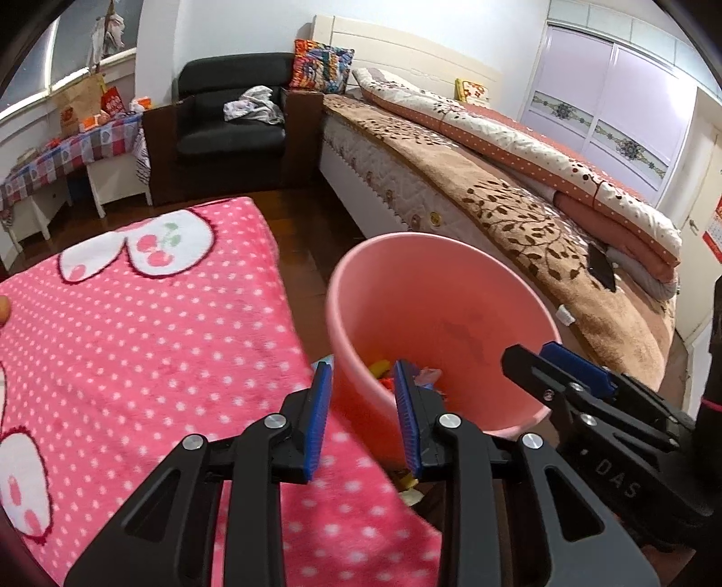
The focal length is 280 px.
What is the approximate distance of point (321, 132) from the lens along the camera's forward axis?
1.21m

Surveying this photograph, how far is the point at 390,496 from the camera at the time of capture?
135 millimetres

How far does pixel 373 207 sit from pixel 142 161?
3.711 ft

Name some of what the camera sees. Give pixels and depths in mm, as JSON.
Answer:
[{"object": "black armchair", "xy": [230, 121], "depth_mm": 1113}, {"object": "pink polka-dot cloth", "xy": [135, 339], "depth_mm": 180}, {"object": "pink plastic bin", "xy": [451, 289], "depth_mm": 327}]

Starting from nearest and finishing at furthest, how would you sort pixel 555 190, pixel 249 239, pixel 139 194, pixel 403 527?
1. pixel 403 527
2. pixel 249 239
3. pixel 555 190
4. pixel 139 194

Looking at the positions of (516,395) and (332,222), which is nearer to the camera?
(516,395)

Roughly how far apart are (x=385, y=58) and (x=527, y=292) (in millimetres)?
2015

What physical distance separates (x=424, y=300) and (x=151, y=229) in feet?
1.17

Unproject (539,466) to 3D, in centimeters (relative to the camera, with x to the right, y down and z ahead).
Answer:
(4.8, 4.6, 5.3)

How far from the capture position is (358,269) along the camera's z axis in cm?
25.4

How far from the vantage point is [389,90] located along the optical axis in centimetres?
108.1

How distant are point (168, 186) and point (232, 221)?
1.21 meters

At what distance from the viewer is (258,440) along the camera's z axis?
67 millimetres

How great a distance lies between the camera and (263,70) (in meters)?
1.18

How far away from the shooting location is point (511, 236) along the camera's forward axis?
1.420 feet

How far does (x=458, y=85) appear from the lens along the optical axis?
1.66 meters

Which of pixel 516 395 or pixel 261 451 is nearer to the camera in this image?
pixel 261 451

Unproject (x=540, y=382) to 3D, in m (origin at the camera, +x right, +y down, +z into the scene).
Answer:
(0.083, 0.039, 0.105)
